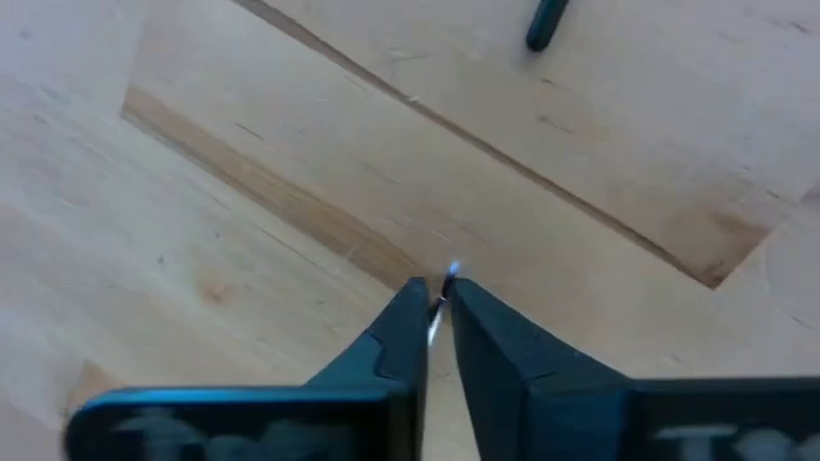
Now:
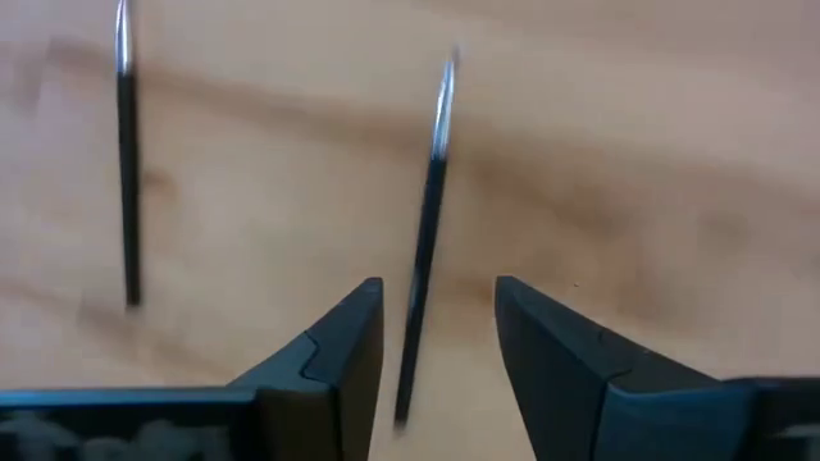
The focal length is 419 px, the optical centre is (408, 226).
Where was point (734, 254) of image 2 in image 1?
out of view
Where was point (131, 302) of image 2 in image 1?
out of view
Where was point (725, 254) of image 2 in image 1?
out of view
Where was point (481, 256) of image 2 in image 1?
out of view
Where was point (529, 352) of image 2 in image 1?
on the gripper
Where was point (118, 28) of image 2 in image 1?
out of view
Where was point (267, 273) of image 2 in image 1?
out of view
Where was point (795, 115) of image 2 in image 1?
out of view
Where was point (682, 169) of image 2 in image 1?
out of view
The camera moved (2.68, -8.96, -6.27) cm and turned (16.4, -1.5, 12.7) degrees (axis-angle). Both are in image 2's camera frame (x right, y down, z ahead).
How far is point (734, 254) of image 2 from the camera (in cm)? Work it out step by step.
Same point in image 1: out of view, so can't triangulate
Depth ≈ 14.0 cm
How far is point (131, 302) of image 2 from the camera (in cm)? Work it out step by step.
Same point in image 1: out of view, so can't triangulate
Depth ≈ 18.5 cm
